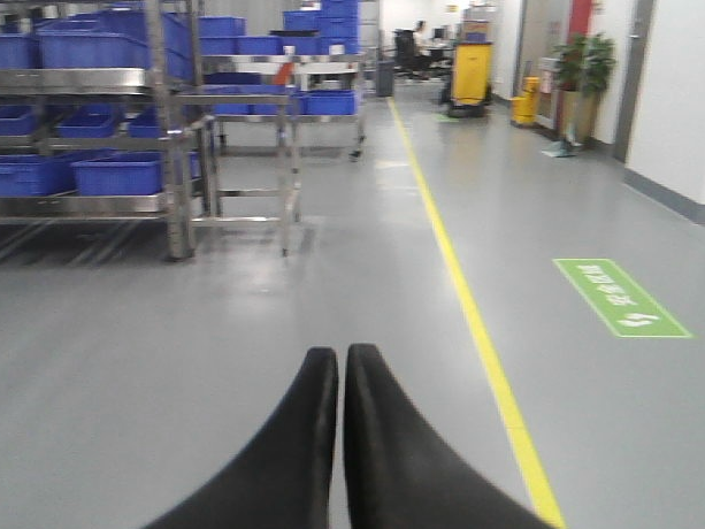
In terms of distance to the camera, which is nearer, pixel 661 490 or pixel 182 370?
pixel 661 490

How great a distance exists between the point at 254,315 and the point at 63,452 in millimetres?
862

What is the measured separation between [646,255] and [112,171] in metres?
2.577

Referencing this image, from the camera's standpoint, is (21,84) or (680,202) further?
(680,202)

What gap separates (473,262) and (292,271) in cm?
87.2

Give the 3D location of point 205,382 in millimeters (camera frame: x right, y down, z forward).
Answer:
(-464, 372, 1819)

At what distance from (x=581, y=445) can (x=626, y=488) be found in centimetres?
15.4

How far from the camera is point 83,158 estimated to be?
2.760m

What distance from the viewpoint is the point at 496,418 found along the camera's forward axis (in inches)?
62.84

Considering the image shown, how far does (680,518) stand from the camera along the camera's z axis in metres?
1.287

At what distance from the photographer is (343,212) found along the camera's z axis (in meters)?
3.515

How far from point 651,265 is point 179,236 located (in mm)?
2257

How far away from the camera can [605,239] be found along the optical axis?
307.8 cm

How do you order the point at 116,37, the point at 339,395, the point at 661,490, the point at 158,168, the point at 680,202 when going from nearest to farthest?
the point at 339,395, the point at 661,490, the point at 116,37, the point at 158,168, the point at 680,202

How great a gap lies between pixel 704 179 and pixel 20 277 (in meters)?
3.614

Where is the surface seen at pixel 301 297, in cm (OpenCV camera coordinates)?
(-21.1, 13.7, 239.5)

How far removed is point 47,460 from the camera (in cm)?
149.1

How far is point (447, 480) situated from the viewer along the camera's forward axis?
2.87 inches

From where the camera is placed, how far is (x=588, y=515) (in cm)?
129.2

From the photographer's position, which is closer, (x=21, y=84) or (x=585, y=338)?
(x=585, y=338)

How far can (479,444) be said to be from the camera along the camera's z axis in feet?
4.905

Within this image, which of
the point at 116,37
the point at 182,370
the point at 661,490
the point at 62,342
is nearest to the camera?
the point at 661,490

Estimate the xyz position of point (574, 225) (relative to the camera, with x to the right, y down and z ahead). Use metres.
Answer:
(1.273, -0.223, 3.289)
